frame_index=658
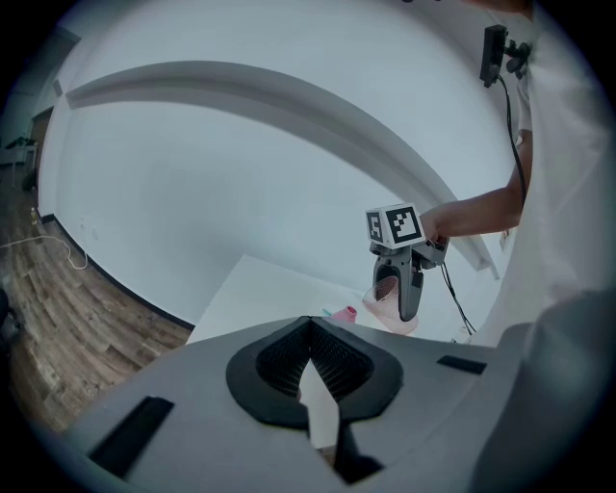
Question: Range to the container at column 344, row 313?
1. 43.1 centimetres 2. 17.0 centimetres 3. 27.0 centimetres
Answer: 3.

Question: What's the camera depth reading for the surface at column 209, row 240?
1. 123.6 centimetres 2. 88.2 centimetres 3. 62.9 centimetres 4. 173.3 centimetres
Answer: 3.

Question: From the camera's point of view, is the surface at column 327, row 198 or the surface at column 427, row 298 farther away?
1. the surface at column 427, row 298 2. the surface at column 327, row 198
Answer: 1.

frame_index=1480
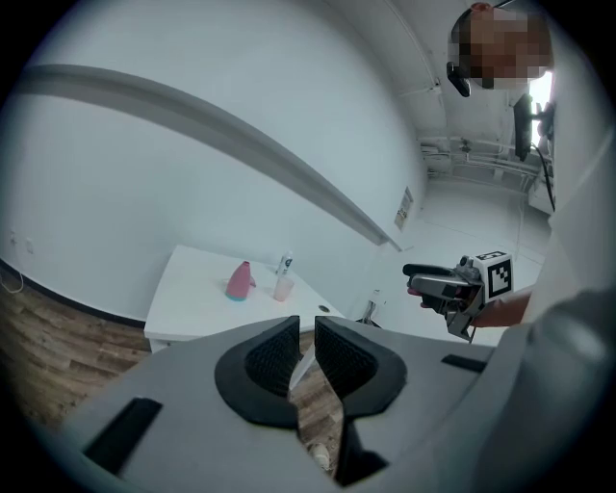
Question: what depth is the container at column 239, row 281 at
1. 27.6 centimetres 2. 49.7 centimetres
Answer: 2.

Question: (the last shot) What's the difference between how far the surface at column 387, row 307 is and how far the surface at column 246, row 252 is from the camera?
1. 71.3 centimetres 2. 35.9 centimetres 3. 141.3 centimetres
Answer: 3.

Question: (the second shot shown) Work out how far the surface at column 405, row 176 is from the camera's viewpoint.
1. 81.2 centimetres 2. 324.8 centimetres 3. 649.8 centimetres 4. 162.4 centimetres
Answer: 4.

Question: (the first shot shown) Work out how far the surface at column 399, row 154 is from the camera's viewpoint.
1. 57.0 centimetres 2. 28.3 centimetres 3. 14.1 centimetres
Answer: 1.

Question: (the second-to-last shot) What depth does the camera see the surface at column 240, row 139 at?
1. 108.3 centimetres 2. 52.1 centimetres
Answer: 2.

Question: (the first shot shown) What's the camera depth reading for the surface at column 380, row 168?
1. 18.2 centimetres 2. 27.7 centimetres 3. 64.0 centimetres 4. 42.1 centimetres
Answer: 3.

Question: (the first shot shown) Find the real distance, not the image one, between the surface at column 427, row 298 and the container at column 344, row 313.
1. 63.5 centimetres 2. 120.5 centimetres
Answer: 2.

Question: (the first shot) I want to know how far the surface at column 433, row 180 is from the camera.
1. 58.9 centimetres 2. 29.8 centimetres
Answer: 1.

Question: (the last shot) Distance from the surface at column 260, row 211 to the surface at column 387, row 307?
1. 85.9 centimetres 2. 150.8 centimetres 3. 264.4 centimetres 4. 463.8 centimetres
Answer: 3.

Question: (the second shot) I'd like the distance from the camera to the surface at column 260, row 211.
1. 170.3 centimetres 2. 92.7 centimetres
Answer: 2.

